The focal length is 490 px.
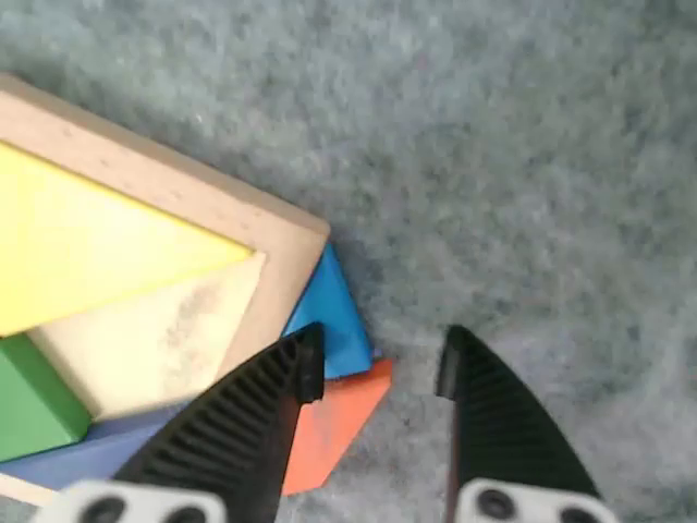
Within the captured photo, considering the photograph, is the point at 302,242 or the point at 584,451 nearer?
the point at 302,242

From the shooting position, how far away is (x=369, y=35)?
9.6 centimetres

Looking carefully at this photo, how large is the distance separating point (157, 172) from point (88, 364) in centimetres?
6.5

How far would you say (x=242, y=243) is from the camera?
10.6cm

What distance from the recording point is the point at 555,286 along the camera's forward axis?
12.0 cm

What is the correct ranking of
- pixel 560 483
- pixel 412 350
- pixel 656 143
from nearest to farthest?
pixel 560 483 → pixel 656 143 → pixel 412 350

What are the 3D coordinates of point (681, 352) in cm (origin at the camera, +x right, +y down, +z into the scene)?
(8.4, 2.4, 12.8)

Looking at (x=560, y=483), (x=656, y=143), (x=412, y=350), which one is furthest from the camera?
(x=412, y=350)

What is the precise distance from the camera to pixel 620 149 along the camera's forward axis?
0.104m

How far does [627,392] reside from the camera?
135 millimetres

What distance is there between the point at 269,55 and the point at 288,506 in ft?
0.444

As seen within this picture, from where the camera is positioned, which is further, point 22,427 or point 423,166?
point 22,427

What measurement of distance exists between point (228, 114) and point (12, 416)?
0.099 metres

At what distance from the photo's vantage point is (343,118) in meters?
0.103

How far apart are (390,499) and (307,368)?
0.237 feet

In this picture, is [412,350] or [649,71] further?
[412,350]

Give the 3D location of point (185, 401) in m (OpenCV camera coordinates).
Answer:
(-0.048, 0.038, 0.136)

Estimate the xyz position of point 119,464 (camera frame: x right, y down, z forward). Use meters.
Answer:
(-0.068, 0.058, 0.140)

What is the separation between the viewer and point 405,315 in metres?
0.124

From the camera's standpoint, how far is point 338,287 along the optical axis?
0.115m

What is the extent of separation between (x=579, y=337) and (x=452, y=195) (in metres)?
0.052

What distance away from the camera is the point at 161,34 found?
9.7 centimetres

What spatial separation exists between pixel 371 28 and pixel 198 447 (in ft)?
0.273
